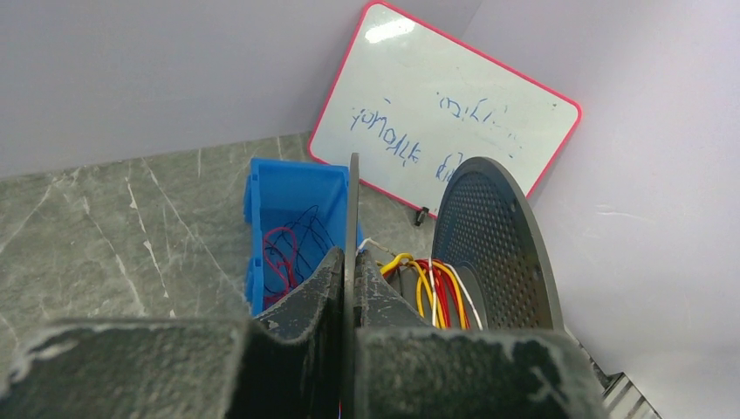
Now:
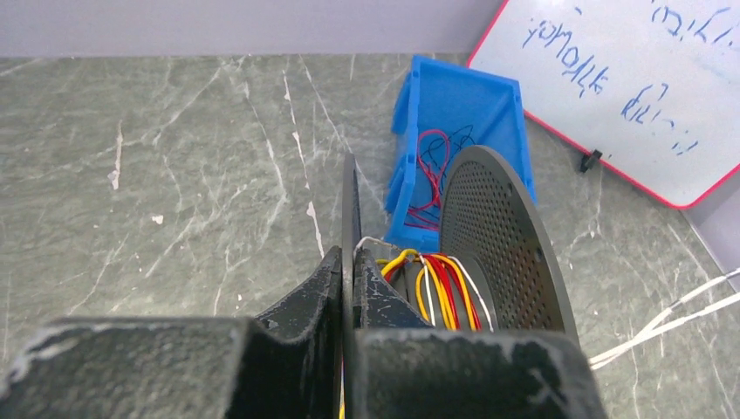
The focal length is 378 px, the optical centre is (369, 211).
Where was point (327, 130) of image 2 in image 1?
[180, 232]
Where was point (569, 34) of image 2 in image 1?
[384, 119]
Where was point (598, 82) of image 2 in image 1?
[414, 154]
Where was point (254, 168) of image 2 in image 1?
[104, 288]
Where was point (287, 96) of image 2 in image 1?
[133, 204]
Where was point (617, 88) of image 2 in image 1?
[428, 158]
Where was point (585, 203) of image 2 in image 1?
[423, 252]
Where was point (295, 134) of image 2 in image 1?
[146, 243]
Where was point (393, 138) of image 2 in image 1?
[248, 228]
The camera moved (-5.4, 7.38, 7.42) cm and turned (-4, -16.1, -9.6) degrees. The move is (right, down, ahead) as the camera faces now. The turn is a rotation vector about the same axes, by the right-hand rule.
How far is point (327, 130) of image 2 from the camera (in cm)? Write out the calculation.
In image 1: (180, 232)
Lens distortion: small
With the camera's turn undone = (180, 232) rotated by (4, 16.1, 9.6) degrees = (300, 184)
Parallax in y = 184 - 130 = 54 px
Pixels from centre = 184 - 211 = -27 px
Depth = (focal length × move down - pixels from centre × move ahead) / parallax = (378 × 7.38 - (-27) × 7.42) / 54 = (2789.64 - (-200.34)) / 54 = 2989.98 / 54 = 55.4 cm
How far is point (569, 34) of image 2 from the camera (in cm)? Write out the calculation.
In image 1: (384, 119)
Lens distortion: small
With the camera's turn undone = (384, 119) rotated by (4, 16.1, 9.6) degrees = (515, 98)
Parallax in y = 98 - 34 = 64 px
Pixels from centre = 98 - 211 = -113 px
Depth = (focal length × move down - pixels from centre × move ahead) / parallax = (378 × 7.38 - (-113) × 7.42) / 64 = (2789.64 - (-838.46)) / 64 = 3628.1 / 64 = 56.7 cm
